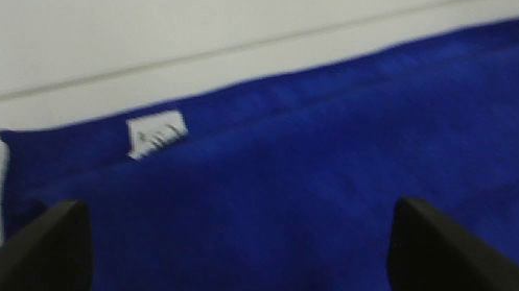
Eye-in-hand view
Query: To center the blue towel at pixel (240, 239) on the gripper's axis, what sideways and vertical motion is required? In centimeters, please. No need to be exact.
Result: 0 cm right, 6 cm down
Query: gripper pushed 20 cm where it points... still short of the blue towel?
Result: No
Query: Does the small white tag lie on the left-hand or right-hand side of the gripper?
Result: Left
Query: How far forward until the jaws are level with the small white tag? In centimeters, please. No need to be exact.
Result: 12 cm
